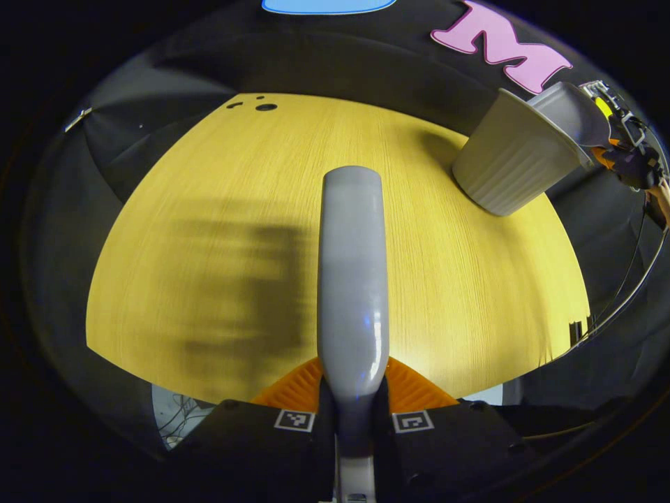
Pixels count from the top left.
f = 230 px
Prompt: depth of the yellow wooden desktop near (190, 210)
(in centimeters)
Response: 25.1 cm

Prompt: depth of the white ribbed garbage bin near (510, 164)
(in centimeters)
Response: 24.3 cm

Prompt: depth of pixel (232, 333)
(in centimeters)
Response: 19.8 cm

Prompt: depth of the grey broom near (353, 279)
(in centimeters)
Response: 11.0 cm

